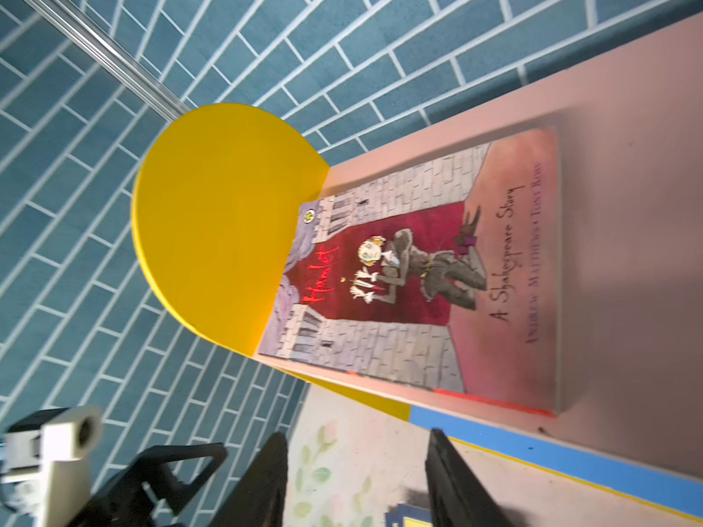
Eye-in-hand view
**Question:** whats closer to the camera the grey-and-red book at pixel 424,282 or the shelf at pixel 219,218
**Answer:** the grey-and-red book

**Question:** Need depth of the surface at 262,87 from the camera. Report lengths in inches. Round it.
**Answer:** 19in

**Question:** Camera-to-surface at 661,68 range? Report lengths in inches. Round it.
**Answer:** 6in

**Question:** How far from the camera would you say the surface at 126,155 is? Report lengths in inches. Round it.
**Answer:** 22in

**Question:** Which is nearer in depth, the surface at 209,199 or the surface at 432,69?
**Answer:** the surface at 209,199

